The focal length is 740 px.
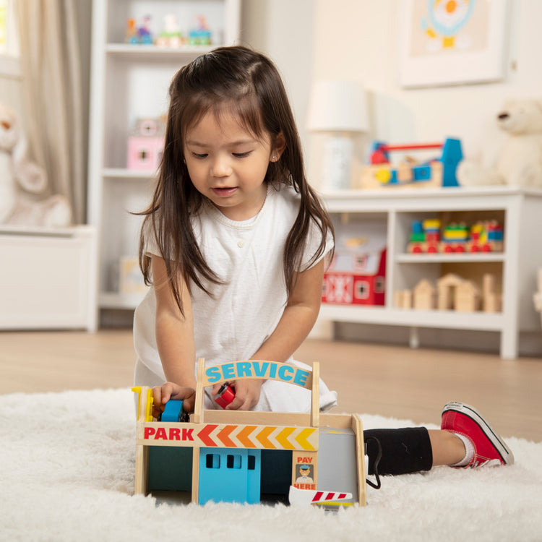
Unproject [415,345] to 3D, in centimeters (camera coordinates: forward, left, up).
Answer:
(282, -55, -29)

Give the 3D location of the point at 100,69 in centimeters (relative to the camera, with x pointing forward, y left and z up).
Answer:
(320, 74, 87)

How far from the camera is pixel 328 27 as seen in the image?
326cm

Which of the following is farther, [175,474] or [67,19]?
[67,19]

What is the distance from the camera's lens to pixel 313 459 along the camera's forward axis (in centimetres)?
71

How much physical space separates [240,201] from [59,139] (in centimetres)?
254

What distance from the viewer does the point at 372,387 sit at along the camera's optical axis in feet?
5.47

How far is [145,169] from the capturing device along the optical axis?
3.29 m

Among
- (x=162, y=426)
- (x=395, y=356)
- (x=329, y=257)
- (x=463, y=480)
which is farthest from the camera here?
(x=395, y=356)

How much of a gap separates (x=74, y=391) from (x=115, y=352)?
33.4 inches

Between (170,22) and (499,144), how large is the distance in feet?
5.04

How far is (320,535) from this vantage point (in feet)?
2.09

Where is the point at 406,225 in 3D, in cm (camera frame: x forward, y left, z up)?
(280, -51, 17)

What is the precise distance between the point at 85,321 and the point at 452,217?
1552 mm

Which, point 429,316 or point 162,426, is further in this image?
point 429,316

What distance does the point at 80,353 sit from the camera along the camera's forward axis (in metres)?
2.25

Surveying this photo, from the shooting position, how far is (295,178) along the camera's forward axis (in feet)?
3.37

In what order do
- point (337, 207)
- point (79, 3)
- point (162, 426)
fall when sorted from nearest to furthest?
point (162, 426)
point (337, 207)
point (79, 3)

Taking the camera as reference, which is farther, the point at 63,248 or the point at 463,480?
the point at 63,248

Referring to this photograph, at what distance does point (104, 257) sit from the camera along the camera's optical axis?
3408mm

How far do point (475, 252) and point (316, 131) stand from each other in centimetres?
90

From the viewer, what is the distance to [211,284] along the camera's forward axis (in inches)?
39.6

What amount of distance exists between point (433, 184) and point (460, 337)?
2.04 feet
